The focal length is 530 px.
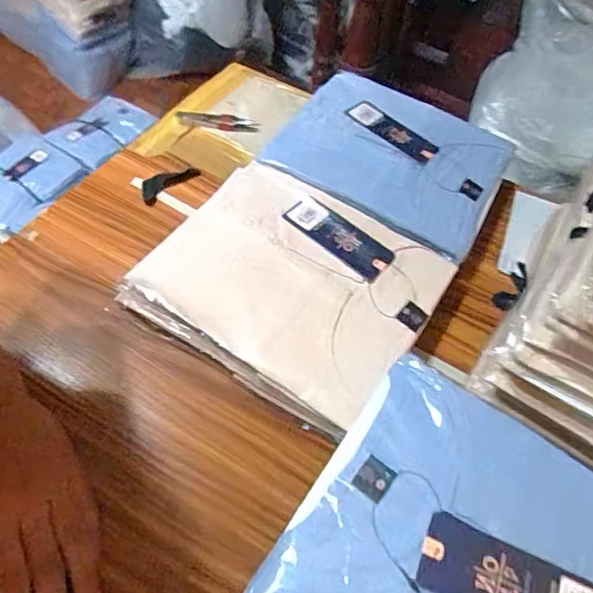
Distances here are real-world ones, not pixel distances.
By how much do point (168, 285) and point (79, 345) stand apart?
96 mm

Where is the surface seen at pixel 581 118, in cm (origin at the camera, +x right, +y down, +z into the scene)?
(64.0, -40.0, 112.0)

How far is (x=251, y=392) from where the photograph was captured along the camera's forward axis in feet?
1.59

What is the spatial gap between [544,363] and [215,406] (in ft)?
0.91

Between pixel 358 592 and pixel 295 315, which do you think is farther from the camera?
pixel 295 315

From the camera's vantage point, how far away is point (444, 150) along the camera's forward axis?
60.8 centimetres

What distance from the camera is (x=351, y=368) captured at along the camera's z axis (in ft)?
1.50

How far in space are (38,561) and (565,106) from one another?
1247mm

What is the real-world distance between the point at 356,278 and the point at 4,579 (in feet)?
1.17

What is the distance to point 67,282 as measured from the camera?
53.7 cm

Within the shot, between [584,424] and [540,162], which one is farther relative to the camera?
[540,162]

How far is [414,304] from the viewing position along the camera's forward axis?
0.50 metres

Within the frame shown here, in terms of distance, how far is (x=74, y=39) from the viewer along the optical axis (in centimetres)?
171.2

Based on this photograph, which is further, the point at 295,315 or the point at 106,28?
the point at 106,28

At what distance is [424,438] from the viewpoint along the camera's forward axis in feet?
1.26

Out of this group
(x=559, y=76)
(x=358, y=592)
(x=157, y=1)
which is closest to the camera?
(x=358, y=592)

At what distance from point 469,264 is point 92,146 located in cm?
117.2

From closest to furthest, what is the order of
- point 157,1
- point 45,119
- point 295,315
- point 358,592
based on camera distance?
1. point 358,592
2. point 295,315
3. point 157,1
4. point 45,119

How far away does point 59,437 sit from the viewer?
449 mm

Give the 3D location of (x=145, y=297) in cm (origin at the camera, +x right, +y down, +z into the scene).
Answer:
(-14.0, -0.1, 50.1)

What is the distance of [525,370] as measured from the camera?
0.37 m

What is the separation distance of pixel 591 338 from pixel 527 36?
119.7cm

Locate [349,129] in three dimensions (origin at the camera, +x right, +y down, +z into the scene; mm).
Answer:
(65, -201, 614)
